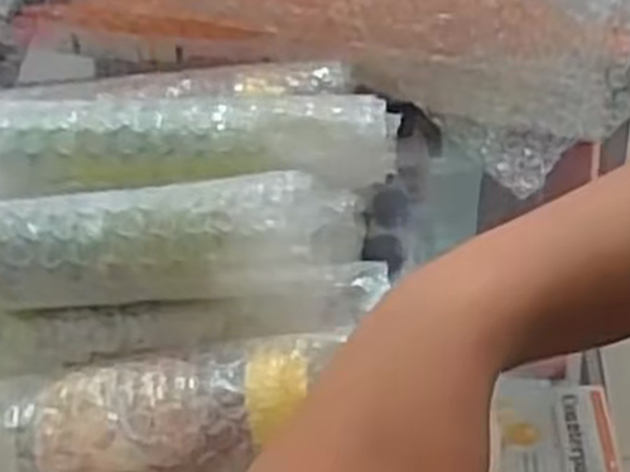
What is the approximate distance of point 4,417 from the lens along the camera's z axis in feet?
1.232

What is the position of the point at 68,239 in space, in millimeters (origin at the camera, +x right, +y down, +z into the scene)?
(-88, 0, 387)

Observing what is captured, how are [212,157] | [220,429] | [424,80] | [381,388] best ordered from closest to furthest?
[381,388], [220,429], [212,157], [424,80]

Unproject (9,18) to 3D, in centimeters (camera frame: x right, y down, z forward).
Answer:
(-14.2, -10.4, 49.6)

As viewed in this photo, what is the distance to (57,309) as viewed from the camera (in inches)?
16.05

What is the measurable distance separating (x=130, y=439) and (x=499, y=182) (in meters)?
0.196

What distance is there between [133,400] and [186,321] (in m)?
0.041

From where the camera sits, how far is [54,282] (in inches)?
15.43

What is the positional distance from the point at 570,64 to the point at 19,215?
0.248 metres

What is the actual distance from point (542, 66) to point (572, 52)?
1.6 centimetres

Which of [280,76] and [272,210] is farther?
[280,76]

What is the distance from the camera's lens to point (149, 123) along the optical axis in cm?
42.8

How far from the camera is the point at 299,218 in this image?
0.372 meters

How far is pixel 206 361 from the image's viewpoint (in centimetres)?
38.0

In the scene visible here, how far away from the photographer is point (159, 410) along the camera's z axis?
0.370 metres

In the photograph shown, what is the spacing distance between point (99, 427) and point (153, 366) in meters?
0.027

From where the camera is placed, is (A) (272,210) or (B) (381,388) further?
(A) (272,210)

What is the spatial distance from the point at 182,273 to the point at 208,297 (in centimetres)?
1.8

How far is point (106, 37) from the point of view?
509 mm

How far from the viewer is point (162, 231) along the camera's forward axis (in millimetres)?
379

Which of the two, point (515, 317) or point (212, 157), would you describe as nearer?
point (515, 317)

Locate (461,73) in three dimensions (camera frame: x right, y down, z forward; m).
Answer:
(0.069, -0.077, 0.468)

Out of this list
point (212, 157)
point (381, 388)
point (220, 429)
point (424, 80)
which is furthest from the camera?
point (424, 80)
